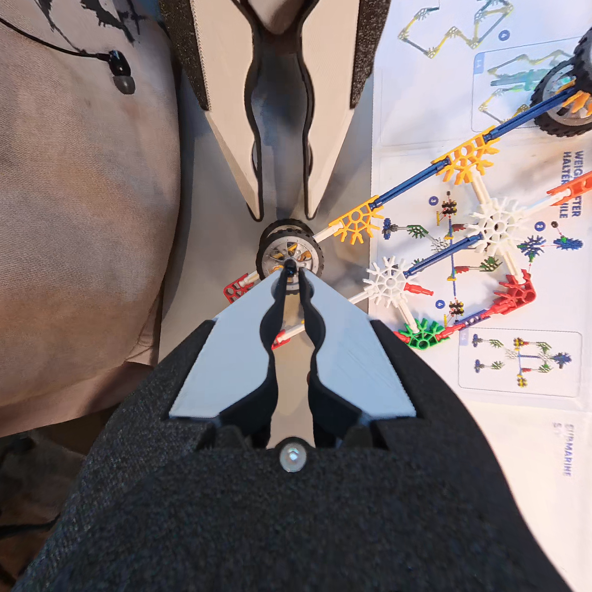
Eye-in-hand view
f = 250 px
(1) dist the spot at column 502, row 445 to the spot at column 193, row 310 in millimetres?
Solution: 266mm
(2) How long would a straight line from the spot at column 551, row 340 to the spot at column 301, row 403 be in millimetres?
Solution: Estimated: 187mm.
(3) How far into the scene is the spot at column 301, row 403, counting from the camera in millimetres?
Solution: Looks like 210mm.
